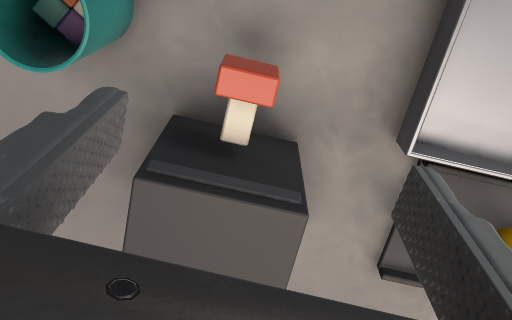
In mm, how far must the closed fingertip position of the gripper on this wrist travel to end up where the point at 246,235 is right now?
125

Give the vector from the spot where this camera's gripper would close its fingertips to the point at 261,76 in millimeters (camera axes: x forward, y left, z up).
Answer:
(121, 0, 52)

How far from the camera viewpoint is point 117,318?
0.062 m

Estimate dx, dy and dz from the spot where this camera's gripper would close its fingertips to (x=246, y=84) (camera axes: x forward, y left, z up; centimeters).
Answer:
(12.4, 1.0, 4.7)

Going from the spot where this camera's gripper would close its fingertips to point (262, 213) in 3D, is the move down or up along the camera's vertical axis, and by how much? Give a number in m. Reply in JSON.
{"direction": "down", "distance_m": 0.034}

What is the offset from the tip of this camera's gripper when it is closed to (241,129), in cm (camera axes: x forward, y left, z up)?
(14.6, 1.4, 2.0)

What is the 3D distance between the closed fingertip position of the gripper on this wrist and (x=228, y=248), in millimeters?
134

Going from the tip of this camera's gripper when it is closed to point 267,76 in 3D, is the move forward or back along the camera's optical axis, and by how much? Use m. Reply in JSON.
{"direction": "forward", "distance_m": 0.122}

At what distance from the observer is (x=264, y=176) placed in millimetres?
332

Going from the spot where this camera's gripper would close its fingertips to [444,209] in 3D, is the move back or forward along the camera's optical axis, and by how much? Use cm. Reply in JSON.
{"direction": "back", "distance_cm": 3.4}

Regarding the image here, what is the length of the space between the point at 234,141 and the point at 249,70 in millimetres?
53

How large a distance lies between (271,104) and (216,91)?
37 mm

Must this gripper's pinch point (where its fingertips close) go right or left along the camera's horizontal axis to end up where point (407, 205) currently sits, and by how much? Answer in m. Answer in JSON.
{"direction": "right", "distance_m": 0.053}

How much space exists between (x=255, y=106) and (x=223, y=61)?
0.037 meters

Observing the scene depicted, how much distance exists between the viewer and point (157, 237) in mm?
303

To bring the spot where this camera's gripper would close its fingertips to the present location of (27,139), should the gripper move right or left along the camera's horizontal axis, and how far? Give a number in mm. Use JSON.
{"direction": "left", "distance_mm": 62}

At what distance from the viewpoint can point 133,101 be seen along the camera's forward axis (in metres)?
0.404

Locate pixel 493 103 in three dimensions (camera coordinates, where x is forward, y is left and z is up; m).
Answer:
(0.391, -0.194, 0.046)

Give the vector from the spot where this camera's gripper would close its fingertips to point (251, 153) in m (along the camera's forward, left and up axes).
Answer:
(0.179, 0.007, 0.004)

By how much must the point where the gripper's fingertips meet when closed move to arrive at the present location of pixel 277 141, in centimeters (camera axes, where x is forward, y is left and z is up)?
(21.7, -1.4, 1.4)
